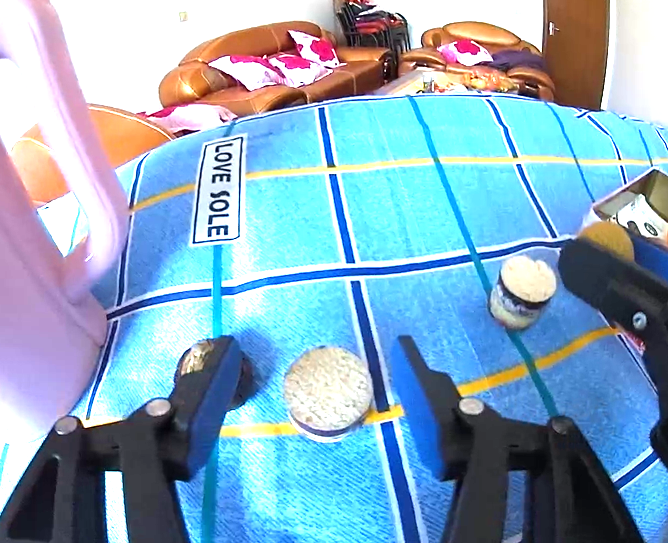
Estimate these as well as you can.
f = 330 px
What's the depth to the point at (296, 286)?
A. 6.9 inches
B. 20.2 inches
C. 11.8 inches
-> A. 6.9 inches
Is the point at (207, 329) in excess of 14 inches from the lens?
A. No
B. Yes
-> A. No
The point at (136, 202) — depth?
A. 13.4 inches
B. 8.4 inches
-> B. 8.4 inches
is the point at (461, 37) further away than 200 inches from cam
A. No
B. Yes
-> A. No
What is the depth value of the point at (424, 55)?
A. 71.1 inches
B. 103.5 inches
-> B. 103.5 inches
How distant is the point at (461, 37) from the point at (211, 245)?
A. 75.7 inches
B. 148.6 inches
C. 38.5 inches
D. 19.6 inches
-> B. 148.6 inches
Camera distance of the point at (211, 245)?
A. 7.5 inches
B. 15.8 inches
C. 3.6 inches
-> A. 7.5 inches
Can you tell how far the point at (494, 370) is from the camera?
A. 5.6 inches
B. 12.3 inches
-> A. 5.6 inches
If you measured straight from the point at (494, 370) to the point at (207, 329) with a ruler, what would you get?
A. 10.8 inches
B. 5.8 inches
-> B. 5.8 inches
